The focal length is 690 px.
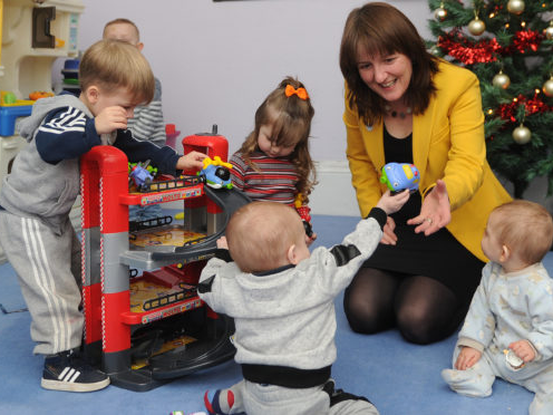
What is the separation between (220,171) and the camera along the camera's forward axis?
5.70ft

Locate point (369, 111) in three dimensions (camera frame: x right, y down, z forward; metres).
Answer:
(0.28, -0.29, 2.06)

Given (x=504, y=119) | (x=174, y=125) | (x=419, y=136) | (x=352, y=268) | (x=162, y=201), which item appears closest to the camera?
(x=352, y=268)

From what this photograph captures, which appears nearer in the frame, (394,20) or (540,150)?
(394,20)

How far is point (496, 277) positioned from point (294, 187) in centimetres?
77

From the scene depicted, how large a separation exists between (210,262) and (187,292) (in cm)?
25

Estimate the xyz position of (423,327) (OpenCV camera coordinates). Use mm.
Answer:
(412, 337, 1920)

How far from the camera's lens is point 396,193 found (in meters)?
1.68

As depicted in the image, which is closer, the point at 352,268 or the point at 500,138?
the point at 352,268

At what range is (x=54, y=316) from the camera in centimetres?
169

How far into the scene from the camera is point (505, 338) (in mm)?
1681

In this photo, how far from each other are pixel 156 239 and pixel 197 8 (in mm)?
2143

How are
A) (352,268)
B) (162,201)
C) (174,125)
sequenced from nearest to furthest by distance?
1. (352,268)
2. (162,201)
3. (174,125)

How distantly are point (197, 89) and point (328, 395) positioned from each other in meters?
2.49

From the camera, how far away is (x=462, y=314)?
2056 mm

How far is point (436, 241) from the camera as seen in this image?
83.2 inches

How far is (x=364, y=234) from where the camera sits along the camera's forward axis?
58.0 inches

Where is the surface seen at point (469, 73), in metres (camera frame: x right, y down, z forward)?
(0.58, -0.40, 2.03)

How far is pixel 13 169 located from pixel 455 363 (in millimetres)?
1211

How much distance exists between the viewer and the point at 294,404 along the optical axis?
54.9 inches

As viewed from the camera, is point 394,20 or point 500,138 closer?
point 394,20

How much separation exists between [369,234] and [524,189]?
1.88 meters

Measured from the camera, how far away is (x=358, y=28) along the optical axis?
184 centimetres
